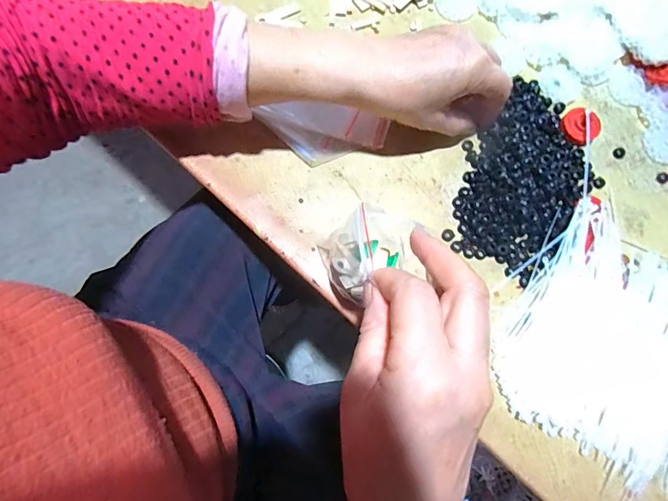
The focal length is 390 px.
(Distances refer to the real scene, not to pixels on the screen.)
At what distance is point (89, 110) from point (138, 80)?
0.046m

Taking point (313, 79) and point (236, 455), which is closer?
point (313, 79)

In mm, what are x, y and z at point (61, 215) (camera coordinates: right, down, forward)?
(-737, -94, 1052)

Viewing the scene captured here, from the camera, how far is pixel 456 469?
0.558 ft

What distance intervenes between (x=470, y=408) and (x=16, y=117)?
0.306m

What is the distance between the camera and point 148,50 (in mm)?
251

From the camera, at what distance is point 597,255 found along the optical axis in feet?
1.038

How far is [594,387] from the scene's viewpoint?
294 mm

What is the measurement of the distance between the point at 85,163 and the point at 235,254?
89.9cm

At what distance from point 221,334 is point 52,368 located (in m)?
0.215

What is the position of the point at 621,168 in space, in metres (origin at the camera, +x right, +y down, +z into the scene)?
(0.257, -0.074, 0.348)

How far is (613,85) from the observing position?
364mm

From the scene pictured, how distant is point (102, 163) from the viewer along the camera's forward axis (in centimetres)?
108.3

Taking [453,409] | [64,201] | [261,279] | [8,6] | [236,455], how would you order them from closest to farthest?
[453,409]
[8,6]
[236,455]
[261,279]
[64,201]

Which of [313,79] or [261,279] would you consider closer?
[313,79]

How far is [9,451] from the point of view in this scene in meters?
0.180

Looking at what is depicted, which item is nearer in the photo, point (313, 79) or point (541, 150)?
point (313, 79)

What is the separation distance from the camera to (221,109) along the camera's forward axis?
0.286 meters

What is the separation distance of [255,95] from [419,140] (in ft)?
0.479

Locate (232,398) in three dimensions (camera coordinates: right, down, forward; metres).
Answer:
(-0.103, 0.149, 0.394)

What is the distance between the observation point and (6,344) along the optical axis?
20.9 centimetres

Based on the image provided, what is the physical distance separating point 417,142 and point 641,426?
279 millimetres

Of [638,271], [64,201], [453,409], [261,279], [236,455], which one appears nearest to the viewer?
[453,409]
